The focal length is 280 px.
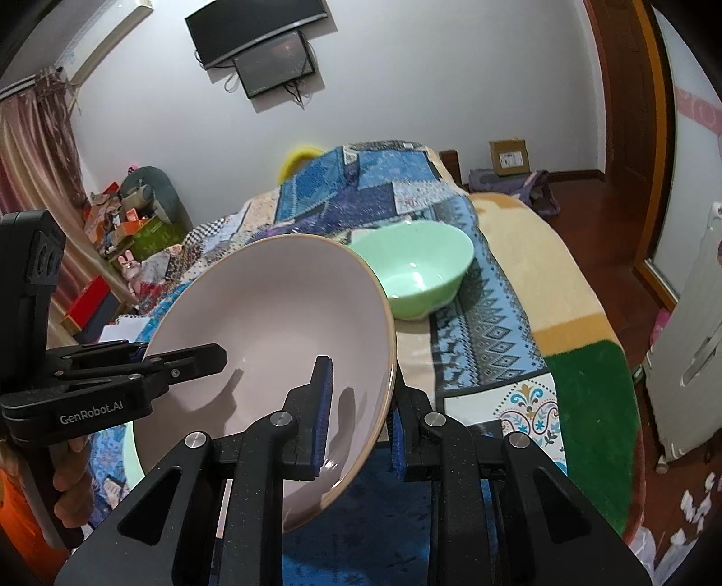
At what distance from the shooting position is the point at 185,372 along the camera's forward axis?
0.433 feet

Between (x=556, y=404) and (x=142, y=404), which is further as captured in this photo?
(x=556, y=404)

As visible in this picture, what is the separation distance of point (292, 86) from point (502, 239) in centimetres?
150.1

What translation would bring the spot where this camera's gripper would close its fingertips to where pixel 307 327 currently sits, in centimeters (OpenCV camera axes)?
(-2.8, -2.0, 3.4)

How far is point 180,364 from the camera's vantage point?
13.0 centimetres

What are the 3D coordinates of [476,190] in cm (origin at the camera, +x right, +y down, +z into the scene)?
(66.7, -59.1, 132.8)

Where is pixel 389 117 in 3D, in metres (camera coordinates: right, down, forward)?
(0.200, -1.011, 1.303)

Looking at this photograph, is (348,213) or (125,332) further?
(125,332)

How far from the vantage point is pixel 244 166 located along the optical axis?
1.476m

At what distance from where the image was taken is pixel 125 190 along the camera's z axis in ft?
4.383

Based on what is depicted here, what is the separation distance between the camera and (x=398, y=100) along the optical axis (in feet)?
4.039

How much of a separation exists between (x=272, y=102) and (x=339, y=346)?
1.622m

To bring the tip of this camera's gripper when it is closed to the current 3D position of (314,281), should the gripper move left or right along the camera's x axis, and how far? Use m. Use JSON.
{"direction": "left", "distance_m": 0.023}

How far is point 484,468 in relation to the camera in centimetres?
6.1

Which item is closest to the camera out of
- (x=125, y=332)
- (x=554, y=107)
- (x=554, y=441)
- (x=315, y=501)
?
(x=315, y=501)

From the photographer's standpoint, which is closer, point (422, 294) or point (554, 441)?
point (554, 441)

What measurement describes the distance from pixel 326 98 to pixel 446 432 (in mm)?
1631

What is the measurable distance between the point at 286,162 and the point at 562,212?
65.87 inches

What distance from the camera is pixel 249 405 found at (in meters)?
0.153

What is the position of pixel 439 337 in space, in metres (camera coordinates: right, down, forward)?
(0.075, 0.033, 0.235)

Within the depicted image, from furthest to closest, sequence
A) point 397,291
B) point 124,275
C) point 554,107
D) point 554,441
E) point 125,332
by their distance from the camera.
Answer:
point 554,107 → point 124,275 → point 125,332 → point 397,291 → point 554,441

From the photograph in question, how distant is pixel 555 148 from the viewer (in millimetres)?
1305

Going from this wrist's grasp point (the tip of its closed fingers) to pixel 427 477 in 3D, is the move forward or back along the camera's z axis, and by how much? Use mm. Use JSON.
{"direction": "back", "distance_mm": 65}

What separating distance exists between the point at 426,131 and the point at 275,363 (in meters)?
1.619

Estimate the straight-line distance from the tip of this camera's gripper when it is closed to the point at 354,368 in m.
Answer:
0.006

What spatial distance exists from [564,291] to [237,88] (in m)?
1.741

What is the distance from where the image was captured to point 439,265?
0.985 ft
